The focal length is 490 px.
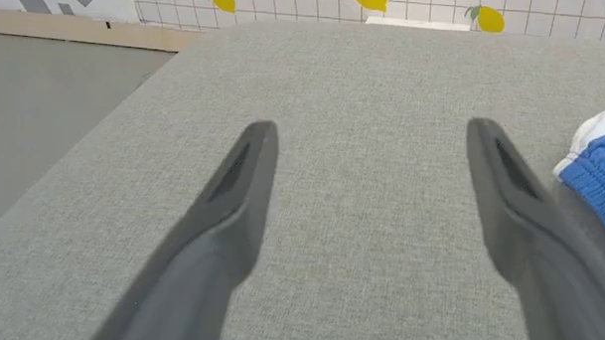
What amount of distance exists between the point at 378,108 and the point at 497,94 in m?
0.093

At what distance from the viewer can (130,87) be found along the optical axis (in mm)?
1072

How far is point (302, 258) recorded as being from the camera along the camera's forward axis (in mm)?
266

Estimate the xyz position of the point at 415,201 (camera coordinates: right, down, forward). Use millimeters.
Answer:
(66, 18, 282)

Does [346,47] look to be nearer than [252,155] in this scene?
No

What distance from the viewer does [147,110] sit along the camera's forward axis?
0.402m

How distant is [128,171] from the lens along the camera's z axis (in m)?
0.342

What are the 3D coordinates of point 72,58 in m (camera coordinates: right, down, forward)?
(-0.568, -0.280, 1.215)

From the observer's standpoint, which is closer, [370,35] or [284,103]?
[284,103]

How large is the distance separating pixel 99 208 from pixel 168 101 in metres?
0.119

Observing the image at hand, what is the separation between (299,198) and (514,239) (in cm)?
22.0

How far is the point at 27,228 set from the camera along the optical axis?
12.52 inches

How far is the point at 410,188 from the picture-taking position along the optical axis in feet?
0.949

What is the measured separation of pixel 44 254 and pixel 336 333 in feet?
0.580

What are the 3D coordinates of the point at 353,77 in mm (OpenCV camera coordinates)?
(41, -77, 389)

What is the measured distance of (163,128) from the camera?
0.375 meters

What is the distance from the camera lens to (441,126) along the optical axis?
327 mm

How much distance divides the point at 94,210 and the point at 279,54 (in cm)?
20.8

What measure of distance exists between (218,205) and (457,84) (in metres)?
0.322

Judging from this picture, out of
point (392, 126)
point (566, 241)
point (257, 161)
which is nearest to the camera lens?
point (566, 241)

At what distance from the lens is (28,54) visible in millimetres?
1250

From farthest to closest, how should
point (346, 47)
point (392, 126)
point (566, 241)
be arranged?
point (346, 47) > point (392, 126) > point (566, 241)

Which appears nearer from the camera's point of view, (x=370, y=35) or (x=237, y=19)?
(x=370, y=35)
